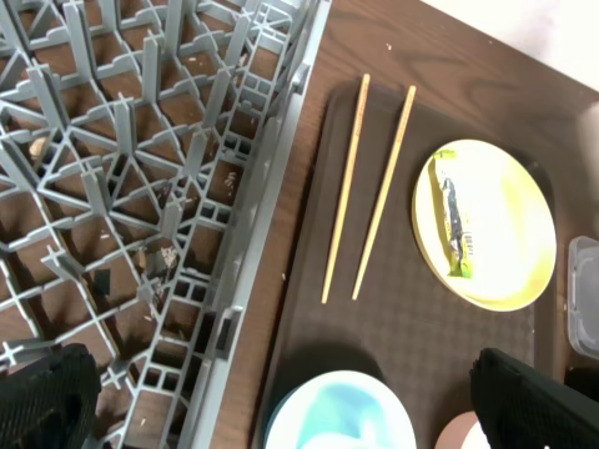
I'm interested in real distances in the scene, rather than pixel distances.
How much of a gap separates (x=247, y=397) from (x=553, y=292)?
362mm

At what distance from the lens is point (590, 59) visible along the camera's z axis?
1.828 ft

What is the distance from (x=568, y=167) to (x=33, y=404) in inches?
24.45

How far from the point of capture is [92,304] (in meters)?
0.289

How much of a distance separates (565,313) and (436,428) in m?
0.216

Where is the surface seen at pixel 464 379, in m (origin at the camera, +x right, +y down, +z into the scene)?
(0.159, 0.150, 0.396)

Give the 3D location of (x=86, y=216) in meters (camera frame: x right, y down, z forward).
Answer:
(-0.162, -0.006, 0.300)

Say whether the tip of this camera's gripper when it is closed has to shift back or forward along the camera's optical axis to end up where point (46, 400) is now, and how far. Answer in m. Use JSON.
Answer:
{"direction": "back", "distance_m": 0.018}

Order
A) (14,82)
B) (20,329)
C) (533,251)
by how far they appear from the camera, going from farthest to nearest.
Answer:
(533,251) → (14,82) → (20,329)

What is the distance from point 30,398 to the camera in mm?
72

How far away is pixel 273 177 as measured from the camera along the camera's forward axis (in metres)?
0.270

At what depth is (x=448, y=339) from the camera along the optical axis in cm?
40.1

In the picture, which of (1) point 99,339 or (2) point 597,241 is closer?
(1) point 99,339

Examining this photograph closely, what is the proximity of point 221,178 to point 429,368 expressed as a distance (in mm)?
261

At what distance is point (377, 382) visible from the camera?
0.313m

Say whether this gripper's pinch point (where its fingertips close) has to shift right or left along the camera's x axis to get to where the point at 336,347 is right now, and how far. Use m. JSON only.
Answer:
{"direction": "right", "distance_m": 0.036}

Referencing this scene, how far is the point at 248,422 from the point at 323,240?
0.166 metres

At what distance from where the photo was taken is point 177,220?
290 mm

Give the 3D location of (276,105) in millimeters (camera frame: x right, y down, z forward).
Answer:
(-20, -99, 335)

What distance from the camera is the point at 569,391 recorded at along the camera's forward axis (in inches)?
2.89

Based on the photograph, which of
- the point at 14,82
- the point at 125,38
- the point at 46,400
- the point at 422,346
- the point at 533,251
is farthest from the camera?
the point at 533,251

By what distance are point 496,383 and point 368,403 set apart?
0.258 m

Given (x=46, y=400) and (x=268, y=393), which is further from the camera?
(x=268, y=393)

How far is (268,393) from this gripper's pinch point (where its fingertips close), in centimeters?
25.5

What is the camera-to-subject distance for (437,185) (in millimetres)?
415

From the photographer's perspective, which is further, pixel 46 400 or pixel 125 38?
pixel 125 38

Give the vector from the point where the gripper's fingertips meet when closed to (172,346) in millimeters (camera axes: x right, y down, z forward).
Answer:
(-92, 59, 209)
